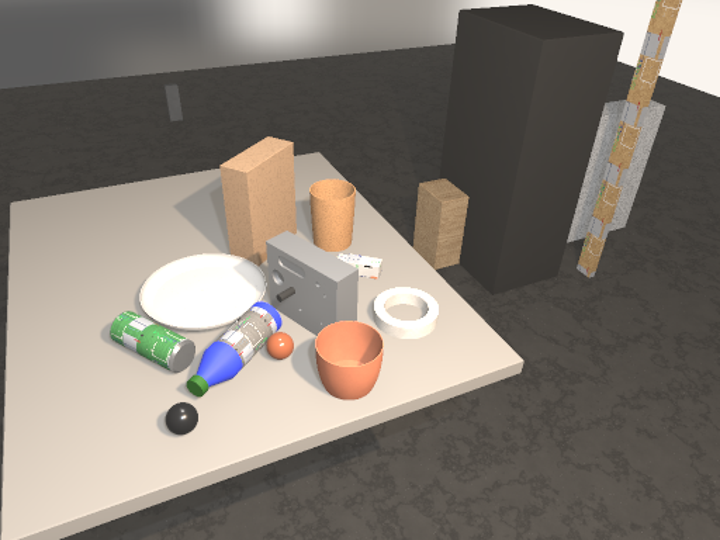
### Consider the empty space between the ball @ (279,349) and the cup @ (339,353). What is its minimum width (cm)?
5

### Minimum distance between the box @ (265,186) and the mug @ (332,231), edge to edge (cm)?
4

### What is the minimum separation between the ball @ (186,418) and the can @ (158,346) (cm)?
8

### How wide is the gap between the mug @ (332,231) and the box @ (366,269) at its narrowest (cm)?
4

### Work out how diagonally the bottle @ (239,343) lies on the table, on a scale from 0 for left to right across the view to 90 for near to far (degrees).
63

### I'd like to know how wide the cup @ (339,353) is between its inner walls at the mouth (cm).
10

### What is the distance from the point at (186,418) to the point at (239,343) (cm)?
14

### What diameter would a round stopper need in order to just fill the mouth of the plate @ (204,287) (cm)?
21

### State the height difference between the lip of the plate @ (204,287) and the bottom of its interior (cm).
2

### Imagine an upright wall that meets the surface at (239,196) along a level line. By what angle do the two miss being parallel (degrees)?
0

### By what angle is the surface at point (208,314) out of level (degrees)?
0

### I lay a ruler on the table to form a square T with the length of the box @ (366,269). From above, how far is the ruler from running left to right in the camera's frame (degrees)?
76

